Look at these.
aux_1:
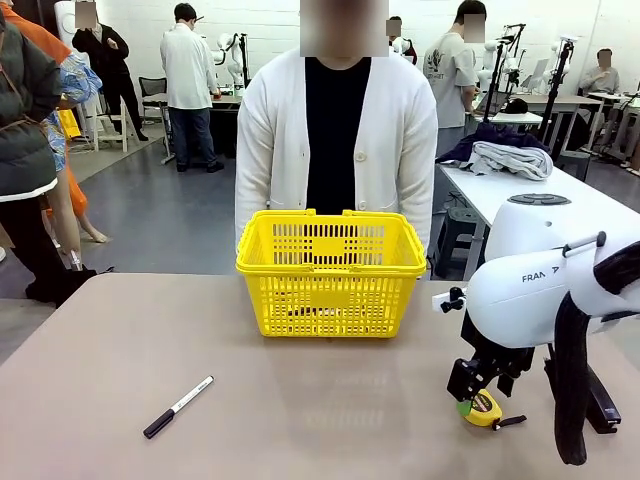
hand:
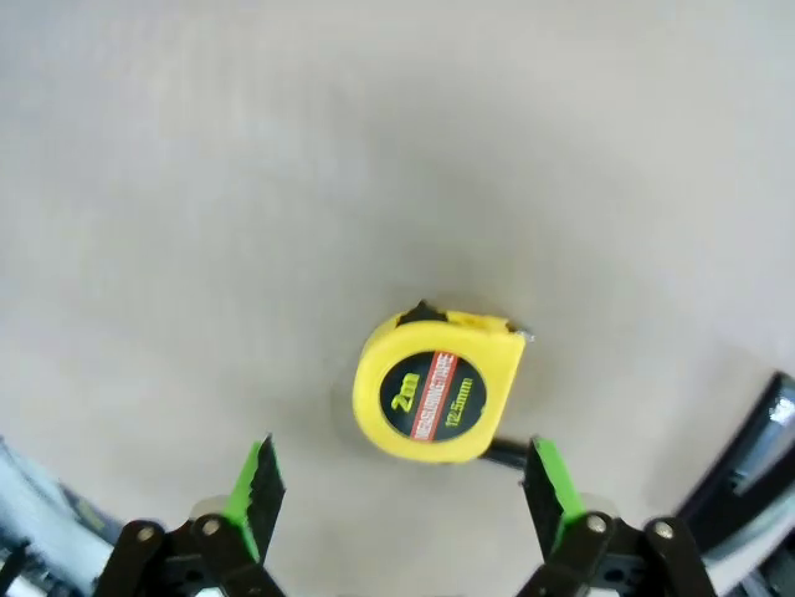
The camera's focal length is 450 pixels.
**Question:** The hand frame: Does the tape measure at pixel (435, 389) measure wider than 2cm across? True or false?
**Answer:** True.

